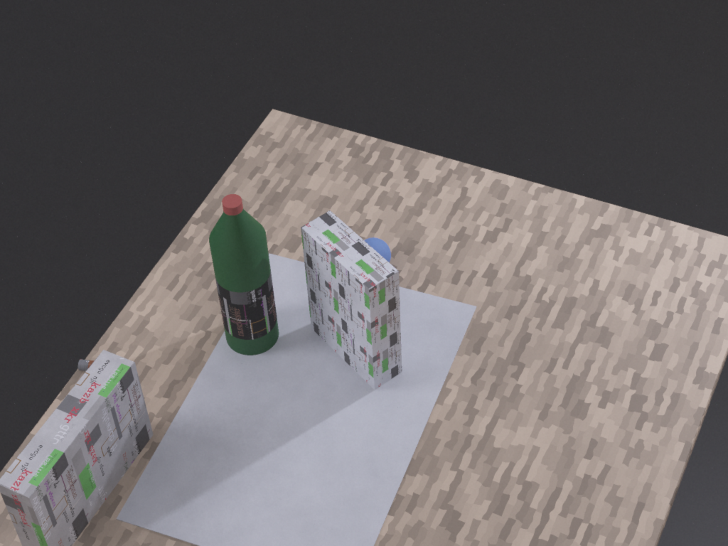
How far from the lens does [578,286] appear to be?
2.375 metres

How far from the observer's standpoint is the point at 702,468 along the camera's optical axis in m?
3.041

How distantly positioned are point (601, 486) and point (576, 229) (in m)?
0.536

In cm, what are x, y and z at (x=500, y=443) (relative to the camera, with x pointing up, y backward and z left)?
(-26.3, -216.4, -20.9)

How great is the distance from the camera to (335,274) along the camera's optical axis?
7.017 feet

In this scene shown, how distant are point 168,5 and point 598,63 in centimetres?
129.6

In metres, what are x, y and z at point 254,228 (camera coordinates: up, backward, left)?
(0.067, -2.132, 0.166)

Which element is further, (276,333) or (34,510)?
(276,333)

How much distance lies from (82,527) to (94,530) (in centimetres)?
2.0

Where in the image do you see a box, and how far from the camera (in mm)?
(352, 298), 2129 mm

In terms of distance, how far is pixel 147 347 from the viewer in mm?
2323

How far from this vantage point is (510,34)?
4.077 m

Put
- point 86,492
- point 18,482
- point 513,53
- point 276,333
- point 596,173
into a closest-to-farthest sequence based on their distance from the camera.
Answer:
point 18,482
point 86,492
point 276,333
point 596,173
point 513,53

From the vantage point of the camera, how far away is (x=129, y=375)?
206.6 cm

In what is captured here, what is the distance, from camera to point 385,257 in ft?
7.809

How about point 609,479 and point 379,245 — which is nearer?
point 609,479

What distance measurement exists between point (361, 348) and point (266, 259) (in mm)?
203

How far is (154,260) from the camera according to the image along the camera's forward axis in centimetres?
352.5
